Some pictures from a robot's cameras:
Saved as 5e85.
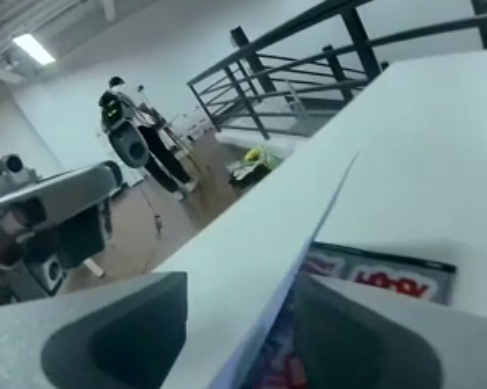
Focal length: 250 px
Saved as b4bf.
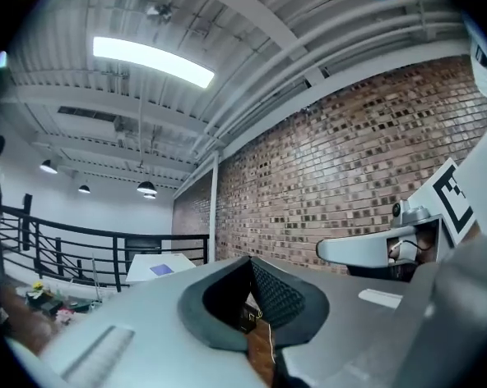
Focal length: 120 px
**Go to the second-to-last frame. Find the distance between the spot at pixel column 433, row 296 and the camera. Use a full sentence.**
From where the picture was taken, the spot at pixel column 433, row 296 is about 0.15 metres away.

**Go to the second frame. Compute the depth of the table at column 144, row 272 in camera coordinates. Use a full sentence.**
The range from the camera to the table at column 144, row 272 is 0.77 metres.

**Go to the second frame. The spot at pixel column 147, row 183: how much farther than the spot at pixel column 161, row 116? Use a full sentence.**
The distance from the camera to the spot at pixel column 147, row 183 exceeds that to the spot at pixel column 161, row 116 by 1.01 metres.

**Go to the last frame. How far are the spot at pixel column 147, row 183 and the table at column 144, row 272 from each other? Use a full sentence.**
distance from the spot at pixel column 147, row 183 to the table at column 144, row 272 is roughly 2.52 metres

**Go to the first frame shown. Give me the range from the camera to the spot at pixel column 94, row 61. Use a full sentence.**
The spot at pixel column 94, row 61 lies at roughly 3.32 metres from the camera.

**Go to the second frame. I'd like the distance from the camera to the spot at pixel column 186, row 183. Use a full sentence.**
The camera depth at the spot at pixel column 186, row 183 is 4.03 metres.

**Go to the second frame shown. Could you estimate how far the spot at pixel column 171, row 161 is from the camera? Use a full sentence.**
The z-distance from the camera to the spot at pixel column 171, row 161 is 3.31 metres.

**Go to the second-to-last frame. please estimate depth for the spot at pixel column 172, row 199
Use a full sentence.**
The camera sees the spot at pixel column 172, row 199 at a depth of 2.81 metres.

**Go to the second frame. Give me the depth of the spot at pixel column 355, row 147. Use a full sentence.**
The camera is separated from the spot at pixel column 355, row 147 by 0.71 metres.

